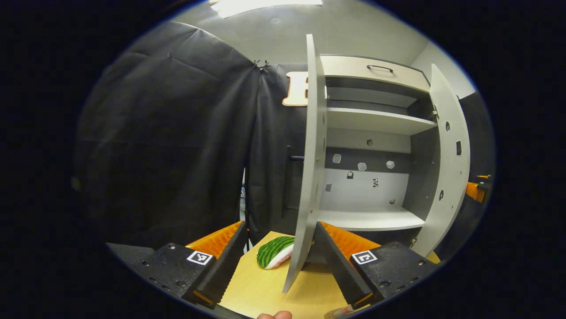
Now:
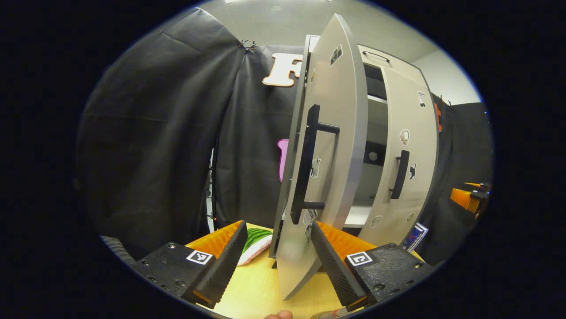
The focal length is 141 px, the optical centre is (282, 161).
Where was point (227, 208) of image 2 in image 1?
[260, 219]
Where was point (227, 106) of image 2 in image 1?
[253, 128]
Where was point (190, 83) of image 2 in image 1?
[217, 111]
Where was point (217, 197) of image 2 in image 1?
[250, 210]
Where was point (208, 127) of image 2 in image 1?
[239, 149]
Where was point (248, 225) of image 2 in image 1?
[277, 233]
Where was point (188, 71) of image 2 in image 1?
[213, 100]
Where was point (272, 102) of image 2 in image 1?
[294, 122]
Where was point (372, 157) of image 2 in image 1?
[390, 165]
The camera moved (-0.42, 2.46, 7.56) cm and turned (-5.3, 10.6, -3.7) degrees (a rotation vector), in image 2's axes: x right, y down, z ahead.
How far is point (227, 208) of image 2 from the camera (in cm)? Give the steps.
Match in image 1: (260, 219)
Lens distortion: too large to triangulate
Estimated depth ≈ 73.5 cm
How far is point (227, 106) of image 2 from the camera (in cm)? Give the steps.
Match in image 1: (253, 128)
Lens distortion: too large to triangulate
Estimated depth ≈ 67.8 cm
